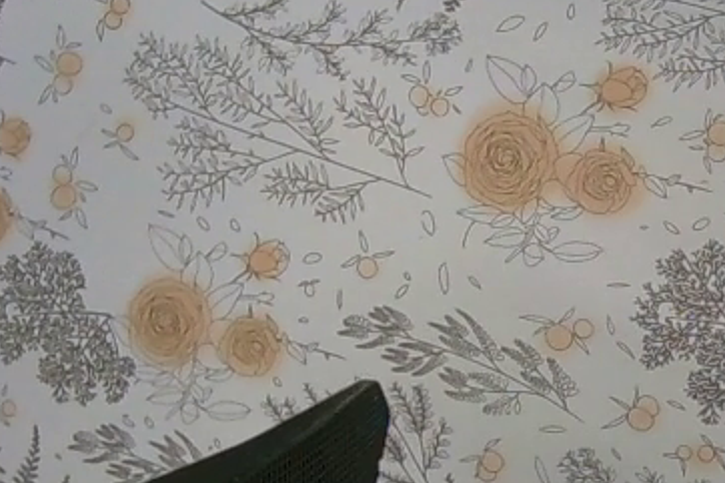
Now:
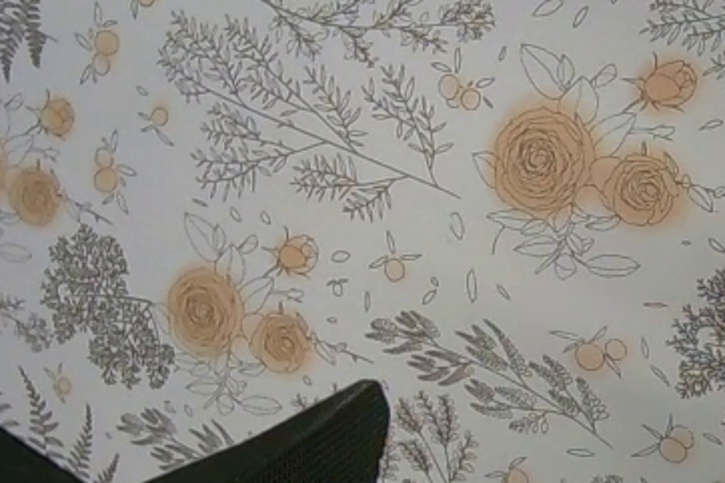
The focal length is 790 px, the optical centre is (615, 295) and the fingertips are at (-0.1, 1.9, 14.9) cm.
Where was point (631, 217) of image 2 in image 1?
[593, 206]
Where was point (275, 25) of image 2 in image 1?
[246, 43]
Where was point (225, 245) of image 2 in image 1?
[192, 254]
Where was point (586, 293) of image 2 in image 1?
[553, 278]
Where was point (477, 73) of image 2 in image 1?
[446, 83]
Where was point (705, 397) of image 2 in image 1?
[668, 367]
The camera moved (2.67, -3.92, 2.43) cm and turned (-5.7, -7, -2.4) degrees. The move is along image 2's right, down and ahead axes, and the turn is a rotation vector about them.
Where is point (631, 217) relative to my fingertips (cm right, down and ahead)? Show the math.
Same point in image 1: (593, 206)
Lens distortion: small
Corrected for the turn = (593, 206) rotated by (5.7, 7, 2.4) degrees = (696, 126)
Disparity in y = 126 - 217 = -91 px
Pixels from centre = 126 - 295 = -169 px
Depth = (focal length * move down - pixels from centre * move ahead) / disparity = (790 * (-3.92) - (-169) * 2.43) / (-91) = (-3096.8 - (-410.67)) / (-91) = -2686.13 / (-91) = 29.5 cm
Right of the camera = (x - centre x) * depth / focal length = (631 - 615) * 29.5 / 790 = 0.6 cm
Down from the camera = (y - centre y) * depth / focal length = (217 - 295) * 29.5 / 790 = -2.9 cm
Offset = (right, down, depth) - fingertips = (0.6, -2.9, 29.5) - (-0.1, 1.9, 14.9) = (0.7, -4.8, 14.6) cm
Between the fingers? no
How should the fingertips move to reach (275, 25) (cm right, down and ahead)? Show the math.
Same point in image 1: (246, 43)
Lens distortion: small
Corrected for the turn = (246, 43) rotated by (5.7, 7, 2.4) degrees = (359, -46)
Disparity in x = 359 - 275 = 84 px
Pixels from centre = 359 - 615 = -256 px
Depth = (focal length * move right - pixels from centre * move ahead) / disparity = (790 * 2.67 - (-256) * 2.43) / 84 = (2109.3 - (-622.08)) / 84 = 2731.38 / 84 = 32.5 cm
Right of the camera: about -14.2 cm
Down from the camera: about -11.2 cm
Offset = (right, down, depth) - fingertips = (-14.2, -11.2, 32.5) - (-0.1, 1.9, 14.9) = (-14.1, -13.1, 17.6) cm
Between the fingers? no
